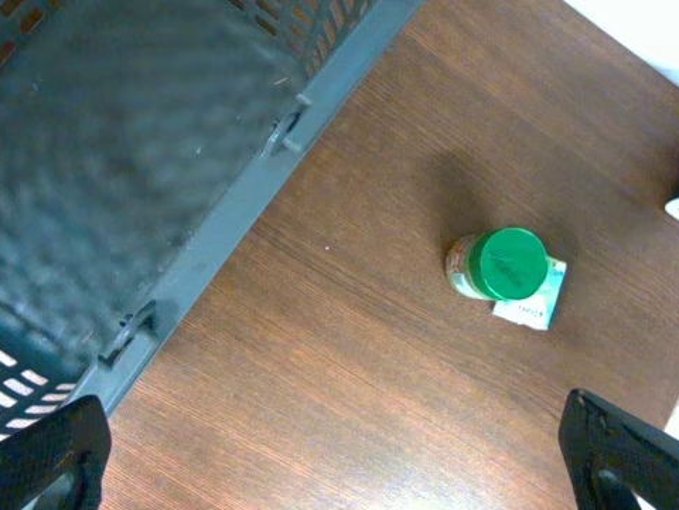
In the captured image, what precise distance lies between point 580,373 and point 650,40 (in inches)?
15.10

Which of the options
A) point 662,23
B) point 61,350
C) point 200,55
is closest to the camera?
point 61,350

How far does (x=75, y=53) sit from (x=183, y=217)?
0.189 meters

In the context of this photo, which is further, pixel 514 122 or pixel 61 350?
pixel 514 122

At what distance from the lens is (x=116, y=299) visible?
17.00 inches

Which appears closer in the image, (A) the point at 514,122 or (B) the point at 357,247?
(B) the point at 357,247

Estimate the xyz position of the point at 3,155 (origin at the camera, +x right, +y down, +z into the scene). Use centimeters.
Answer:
(-31.3, -9.3, 42.3)

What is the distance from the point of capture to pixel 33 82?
43.1 centimetres

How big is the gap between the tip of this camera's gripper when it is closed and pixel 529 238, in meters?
0.362

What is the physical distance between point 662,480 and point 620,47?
61.4 centimetres

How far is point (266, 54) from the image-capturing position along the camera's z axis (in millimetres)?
466

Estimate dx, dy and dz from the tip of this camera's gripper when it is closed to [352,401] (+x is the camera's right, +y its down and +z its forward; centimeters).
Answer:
(1.5, 11.4, 36.9)

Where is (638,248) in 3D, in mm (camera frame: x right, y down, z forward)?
(345, -7, 526)

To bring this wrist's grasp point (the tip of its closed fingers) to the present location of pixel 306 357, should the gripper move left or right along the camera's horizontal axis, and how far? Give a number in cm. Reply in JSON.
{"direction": "left", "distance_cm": 3.2}

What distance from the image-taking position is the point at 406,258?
48.1cm

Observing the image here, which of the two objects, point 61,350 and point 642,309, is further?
point 642,309

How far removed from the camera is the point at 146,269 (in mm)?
437

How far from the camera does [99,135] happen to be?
437 mm

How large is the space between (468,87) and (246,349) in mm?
365

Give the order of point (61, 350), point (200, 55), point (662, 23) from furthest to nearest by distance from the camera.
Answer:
point (662, 23)
point (200, 55)
point (61, 350)

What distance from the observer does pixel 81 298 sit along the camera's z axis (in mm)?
427

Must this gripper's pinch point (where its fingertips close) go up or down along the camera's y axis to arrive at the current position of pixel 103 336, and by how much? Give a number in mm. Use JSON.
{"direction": "down", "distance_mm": 42}

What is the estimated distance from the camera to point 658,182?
0.535 m

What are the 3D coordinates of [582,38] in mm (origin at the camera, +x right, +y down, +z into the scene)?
(281, -250, 529)

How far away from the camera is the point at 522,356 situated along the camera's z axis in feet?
1.626

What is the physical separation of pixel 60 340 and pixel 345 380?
10.73 inches

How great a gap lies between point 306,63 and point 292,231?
6.83 inches
